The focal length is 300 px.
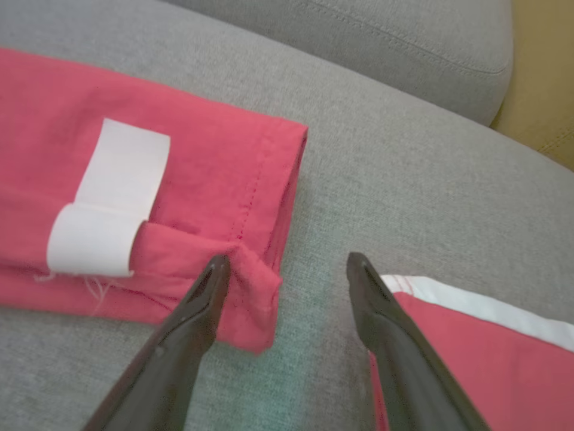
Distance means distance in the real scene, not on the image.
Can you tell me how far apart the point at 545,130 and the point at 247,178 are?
0.384 meters

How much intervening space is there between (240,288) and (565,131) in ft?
1.303

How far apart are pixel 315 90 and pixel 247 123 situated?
95 millimetres

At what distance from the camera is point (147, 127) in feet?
0.406

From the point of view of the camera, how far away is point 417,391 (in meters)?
0.061

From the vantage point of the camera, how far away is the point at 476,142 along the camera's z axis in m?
0.228

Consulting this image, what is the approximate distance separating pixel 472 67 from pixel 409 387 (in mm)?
384

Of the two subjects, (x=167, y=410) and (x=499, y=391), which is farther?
(x=499, y=391)

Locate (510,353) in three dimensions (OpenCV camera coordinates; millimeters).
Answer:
(85, 52, 106)

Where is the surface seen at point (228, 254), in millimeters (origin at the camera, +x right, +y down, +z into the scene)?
(-21, 14, 107)

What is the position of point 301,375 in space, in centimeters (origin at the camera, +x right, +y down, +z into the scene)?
(0.6, 6.4, 11.4)

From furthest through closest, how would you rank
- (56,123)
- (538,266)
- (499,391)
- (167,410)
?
1. (538,266)
2. (56,123)
3. (499,391)
4. (167,410)

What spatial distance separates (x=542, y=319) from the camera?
0.126 m

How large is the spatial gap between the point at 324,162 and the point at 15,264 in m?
0.143

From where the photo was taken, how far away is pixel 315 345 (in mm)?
120

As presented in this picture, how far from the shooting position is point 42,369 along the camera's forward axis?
3.75 inches

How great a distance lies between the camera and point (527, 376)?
4.03 inches

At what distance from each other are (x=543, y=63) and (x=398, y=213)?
1.132 ft

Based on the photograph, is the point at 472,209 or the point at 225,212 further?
the point at 472,209

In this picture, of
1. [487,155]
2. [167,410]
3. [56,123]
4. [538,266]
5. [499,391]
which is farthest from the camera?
[487,155]

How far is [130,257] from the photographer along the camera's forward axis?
9.8cm

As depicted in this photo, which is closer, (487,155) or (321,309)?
(321,309)

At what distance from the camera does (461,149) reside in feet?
0.703
